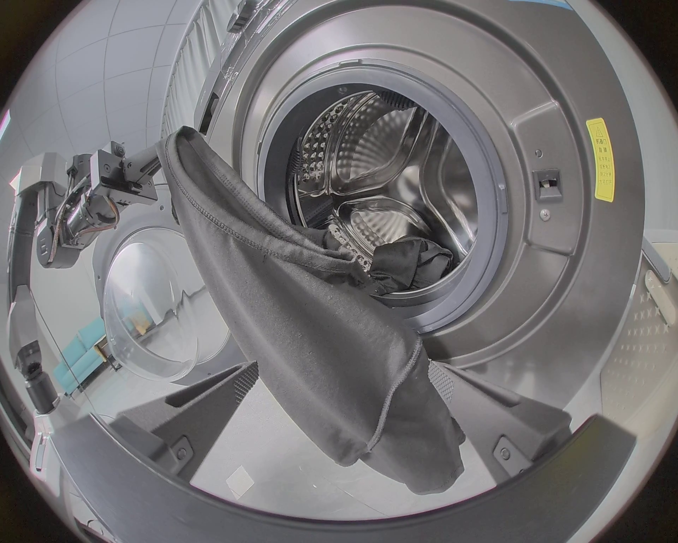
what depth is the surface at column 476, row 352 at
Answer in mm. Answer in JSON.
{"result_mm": 173}
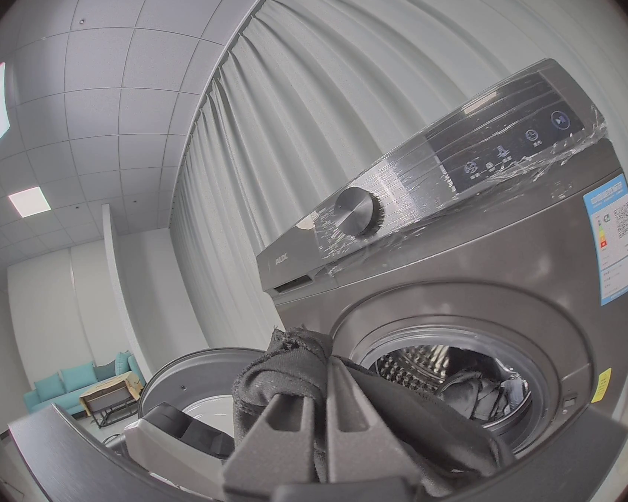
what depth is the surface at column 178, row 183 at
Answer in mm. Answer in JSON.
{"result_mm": 2877}
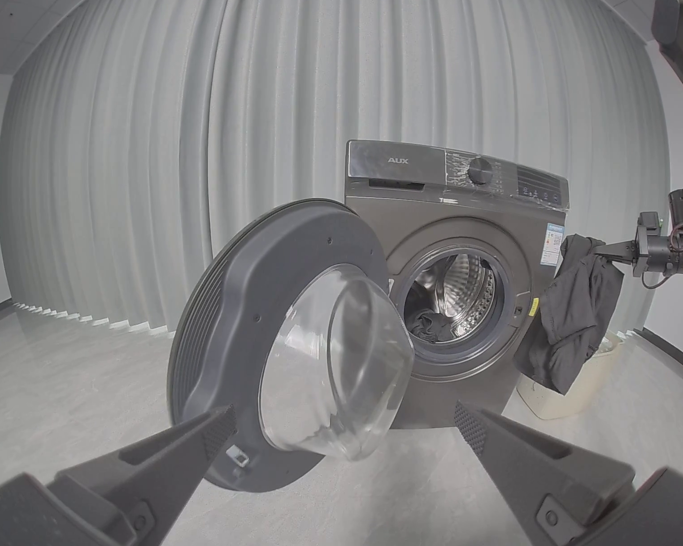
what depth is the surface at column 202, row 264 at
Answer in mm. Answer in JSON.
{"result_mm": 1048}
